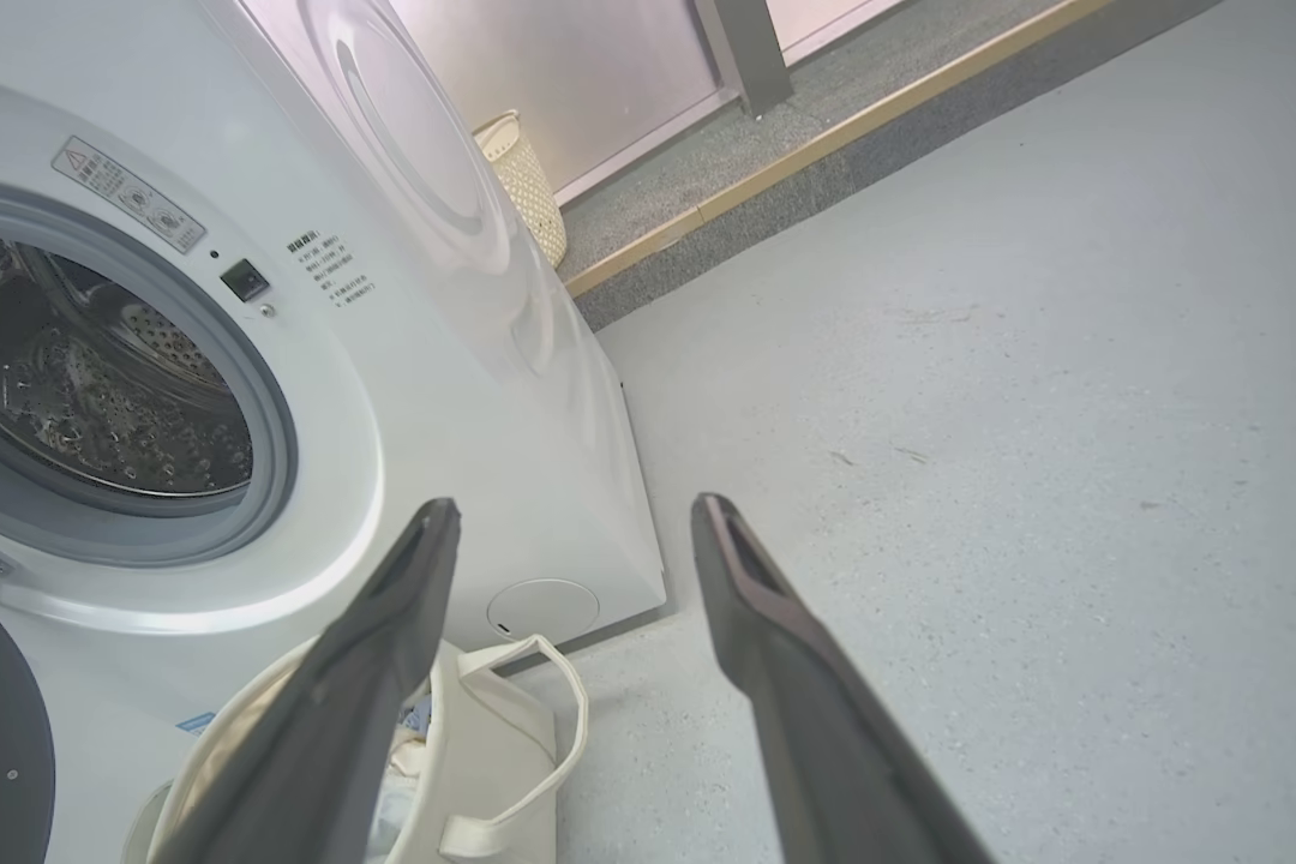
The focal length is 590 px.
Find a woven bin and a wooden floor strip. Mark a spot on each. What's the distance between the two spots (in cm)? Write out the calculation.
Woven bin: at (528, 180), depth ≈ 97.0 cm
Wooden floor strip: at (831, 133), depth ≈ 88.8 cm
Offset in the image plane ≈ 46.9 cm
Depth offset = 97.0 - 88.8 = 8.2 cm
Straight-line distance = √(offset in the image plane² + depth offset²) = √(46.9² + 8.2²) = 47.6 cm
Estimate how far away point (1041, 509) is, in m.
0.486
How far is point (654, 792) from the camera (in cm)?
49.3
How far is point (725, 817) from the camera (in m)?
0.452
